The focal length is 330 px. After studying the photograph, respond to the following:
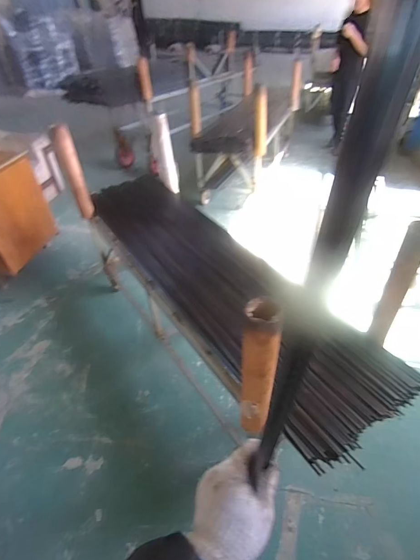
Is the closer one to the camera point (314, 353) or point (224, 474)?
point (224, 474)

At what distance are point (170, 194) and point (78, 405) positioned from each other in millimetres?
1453

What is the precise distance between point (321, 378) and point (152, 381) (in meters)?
1.056

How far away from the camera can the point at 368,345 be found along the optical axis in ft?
3.758

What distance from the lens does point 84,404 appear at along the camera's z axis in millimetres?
1731

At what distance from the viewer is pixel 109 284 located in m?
2.502

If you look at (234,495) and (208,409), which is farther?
(208,409)

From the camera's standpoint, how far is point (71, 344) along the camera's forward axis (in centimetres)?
213.8

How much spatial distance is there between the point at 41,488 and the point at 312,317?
1406 millimetres

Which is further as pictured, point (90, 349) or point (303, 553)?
point (90, 349)

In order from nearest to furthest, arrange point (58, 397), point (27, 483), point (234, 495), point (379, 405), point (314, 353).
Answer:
point (234, 495) → point (379, 405) → point (314, 353) → point (27, 483) → point (58, 397)

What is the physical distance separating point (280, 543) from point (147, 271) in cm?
136.5

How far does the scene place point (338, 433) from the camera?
0.904 metres

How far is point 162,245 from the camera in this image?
196.3 cm

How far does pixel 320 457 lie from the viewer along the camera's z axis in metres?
0.872

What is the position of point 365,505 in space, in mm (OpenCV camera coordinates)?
(639, 926, 1183)

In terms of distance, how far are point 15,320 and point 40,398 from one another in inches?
27.39

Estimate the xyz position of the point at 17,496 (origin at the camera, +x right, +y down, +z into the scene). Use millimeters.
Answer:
(-840, 956, 1411)

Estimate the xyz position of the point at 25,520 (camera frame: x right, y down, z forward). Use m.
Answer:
(-0.767, 1.009, 1.326)

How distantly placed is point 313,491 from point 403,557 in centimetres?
38.0

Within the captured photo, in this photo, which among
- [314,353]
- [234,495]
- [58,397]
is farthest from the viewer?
[58,397]

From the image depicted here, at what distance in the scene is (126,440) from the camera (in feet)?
4.771

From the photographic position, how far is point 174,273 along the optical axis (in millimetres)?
1742
